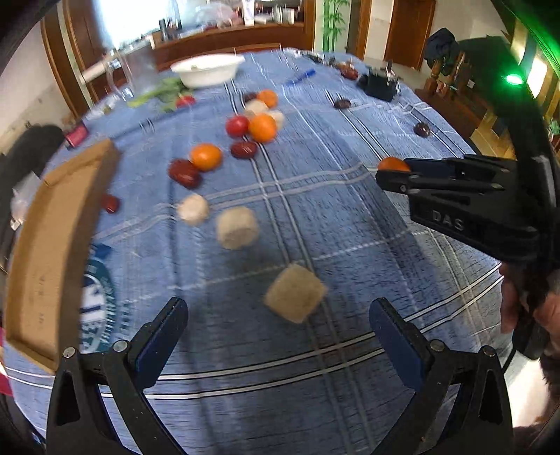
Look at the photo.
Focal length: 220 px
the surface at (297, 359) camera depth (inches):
5.1
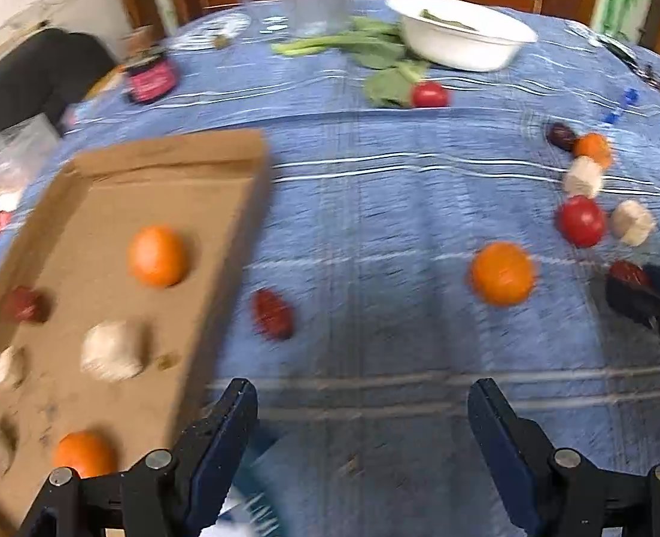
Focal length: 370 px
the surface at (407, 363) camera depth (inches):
6.6
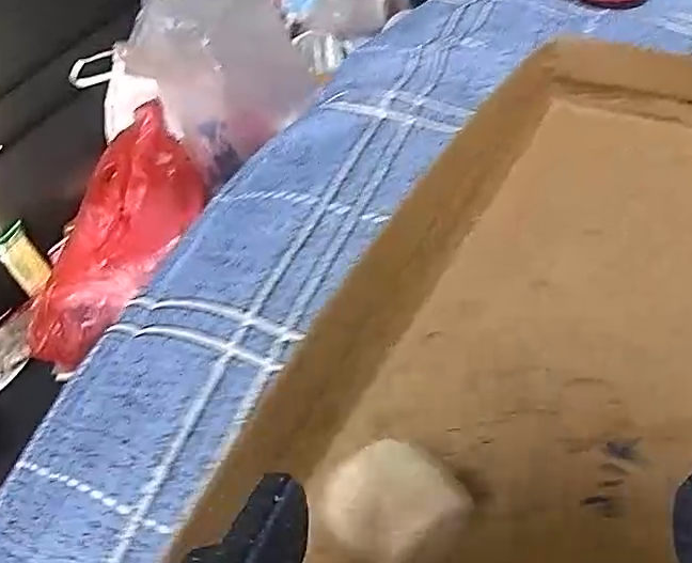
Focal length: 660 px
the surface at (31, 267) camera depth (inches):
34.5
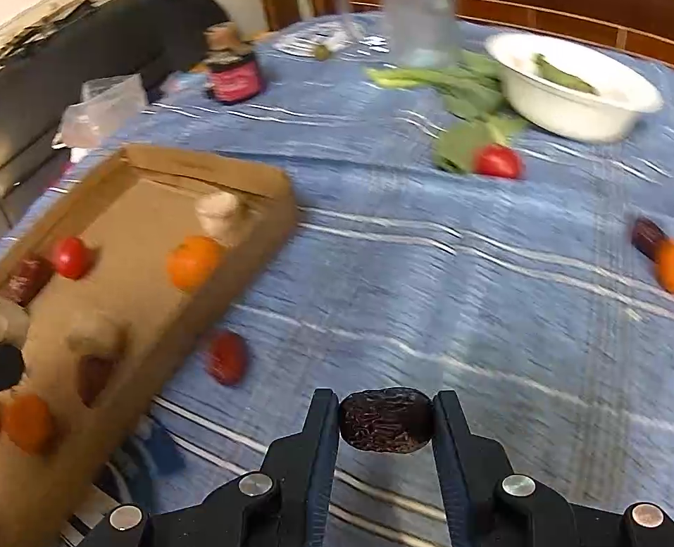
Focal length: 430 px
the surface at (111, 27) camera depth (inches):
38.2
